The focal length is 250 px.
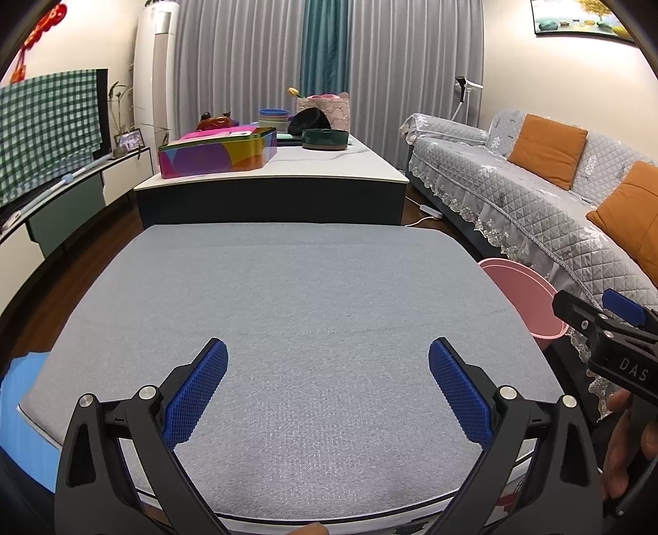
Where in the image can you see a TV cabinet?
(62, 198)

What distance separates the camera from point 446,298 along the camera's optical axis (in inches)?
13.06

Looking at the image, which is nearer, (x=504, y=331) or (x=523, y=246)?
(x=504, y=331)

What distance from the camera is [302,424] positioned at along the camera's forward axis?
189mm

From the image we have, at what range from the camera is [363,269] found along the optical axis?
1.246 feet

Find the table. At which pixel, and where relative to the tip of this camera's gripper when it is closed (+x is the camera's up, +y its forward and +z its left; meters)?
(309, 296), offset (-0.002, 0.194, 0.026)

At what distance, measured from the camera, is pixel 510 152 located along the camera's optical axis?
4.245 ft

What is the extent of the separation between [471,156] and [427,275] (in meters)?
1.044

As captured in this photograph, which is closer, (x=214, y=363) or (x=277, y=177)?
(x=214, y=363)

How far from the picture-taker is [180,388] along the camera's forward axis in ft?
0.225

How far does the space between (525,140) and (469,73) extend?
1225mm

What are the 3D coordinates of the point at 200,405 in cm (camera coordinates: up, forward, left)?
(-5.2, 7.6, 4.9)

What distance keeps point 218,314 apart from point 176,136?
2.256 metres

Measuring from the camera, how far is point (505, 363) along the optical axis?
0.233 metres

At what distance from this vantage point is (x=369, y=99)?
183.9 centimetres

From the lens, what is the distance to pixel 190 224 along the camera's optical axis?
470mm

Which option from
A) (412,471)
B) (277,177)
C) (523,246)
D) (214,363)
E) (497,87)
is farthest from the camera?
(497,87)

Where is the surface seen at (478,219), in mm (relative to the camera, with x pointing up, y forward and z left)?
(201, 891, -609)

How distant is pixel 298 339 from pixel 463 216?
1.060 metres
